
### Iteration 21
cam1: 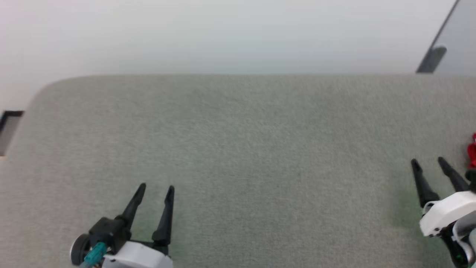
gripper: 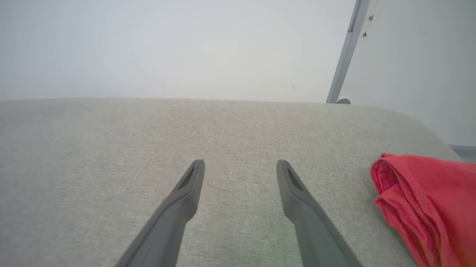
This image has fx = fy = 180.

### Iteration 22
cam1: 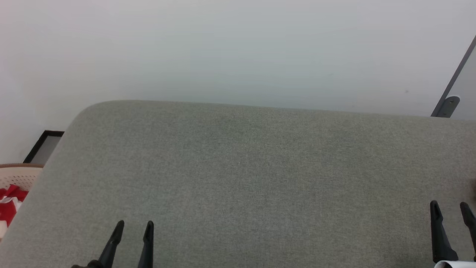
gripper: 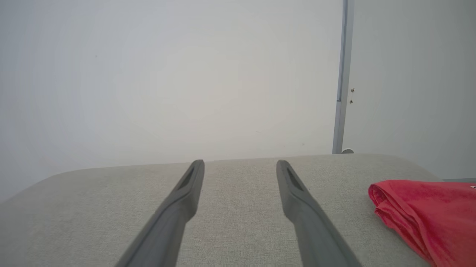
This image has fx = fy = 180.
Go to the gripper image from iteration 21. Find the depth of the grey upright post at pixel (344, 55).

Depth: 46.1 centimetres.

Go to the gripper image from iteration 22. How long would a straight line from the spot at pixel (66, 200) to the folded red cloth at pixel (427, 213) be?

The distance is about 65.1 centimetres.

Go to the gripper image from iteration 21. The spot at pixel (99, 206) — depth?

Looks like 18.3 centimetres.

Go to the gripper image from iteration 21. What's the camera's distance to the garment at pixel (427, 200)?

I'd say 14.7 centimetres.

